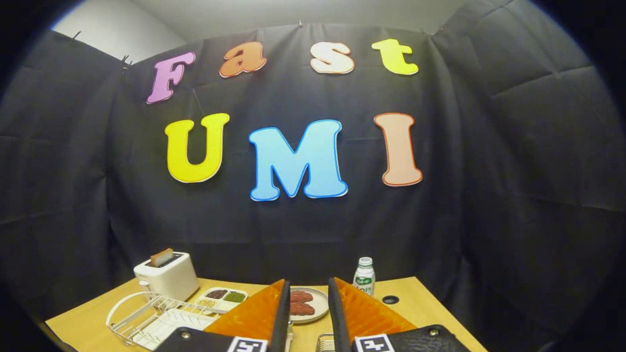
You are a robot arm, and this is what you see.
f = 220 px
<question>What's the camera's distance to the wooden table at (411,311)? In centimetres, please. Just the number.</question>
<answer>47.7</answer>
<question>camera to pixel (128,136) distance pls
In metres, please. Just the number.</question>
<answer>0.751</answer>
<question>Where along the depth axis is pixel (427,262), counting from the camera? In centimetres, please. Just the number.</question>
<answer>73.5</answer>
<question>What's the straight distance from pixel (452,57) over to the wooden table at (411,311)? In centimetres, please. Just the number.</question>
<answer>114.9</answer>
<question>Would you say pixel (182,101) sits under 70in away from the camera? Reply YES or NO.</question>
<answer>YES</answer>
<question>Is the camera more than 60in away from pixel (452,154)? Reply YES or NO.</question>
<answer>NO</answer>
